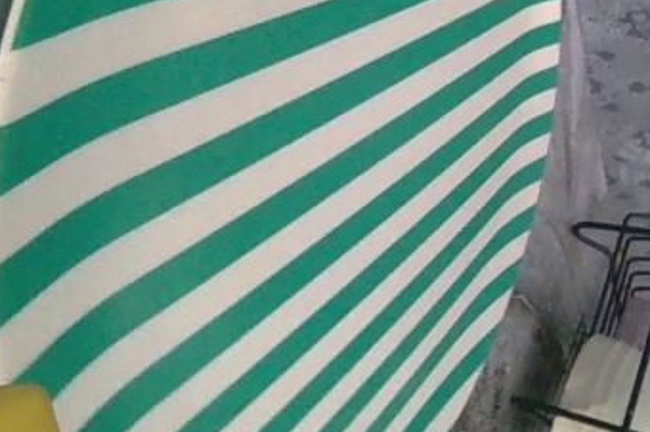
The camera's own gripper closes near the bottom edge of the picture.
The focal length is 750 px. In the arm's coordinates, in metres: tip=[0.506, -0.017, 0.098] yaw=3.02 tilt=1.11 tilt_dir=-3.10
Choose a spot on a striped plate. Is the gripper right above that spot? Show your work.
Striped plate: pixel (259, 127)
Where the gripper would land: (63, 306)
Error right in the image ≈ 0.053 m
Error up in the image ≈ 0.017 m
Image right, in the arm's axes = (cos(yaw), sin(yaw)) = (cos(3.02), sin(3.02)) = (-0.993, 0.121)
Image up, in the arm's axes = (-sin(yaw), cos(yaw)) = (-0.121, -0.993)
Move = error right × image right + error up × image up = 0.053 × (-0.993, 0.121) + 0.017 × (-0.121, -0.993) = (-0.055, -0.010) m
New position = tip + move = (0.506, -0.017) + (-0.055, -0.010) = (0.451, -0.027) m
Length of the move = √((-0.055)² + (-0.010)²) = 0.056 m
Lined up (within 0.02 m)? 0.056 ≥ 0.02, so no
